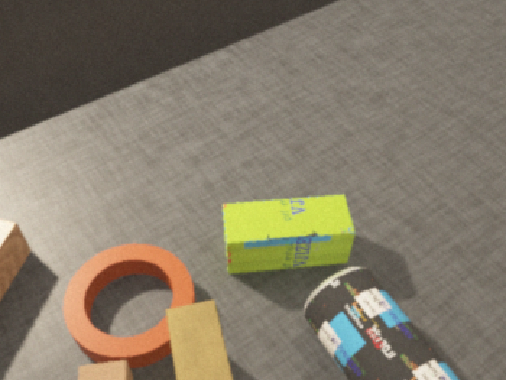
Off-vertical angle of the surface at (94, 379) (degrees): 90°
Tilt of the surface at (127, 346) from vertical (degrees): 90°
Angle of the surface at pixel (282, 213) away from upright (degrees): 90°
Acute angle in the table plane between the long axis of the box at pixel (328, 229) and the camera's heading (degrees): 83°
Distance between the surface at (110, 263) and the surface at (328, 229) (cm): 20 cm
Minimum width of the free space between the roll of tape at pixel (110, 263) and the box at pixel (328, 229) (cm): 4 cm
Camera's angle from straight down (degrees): 41°
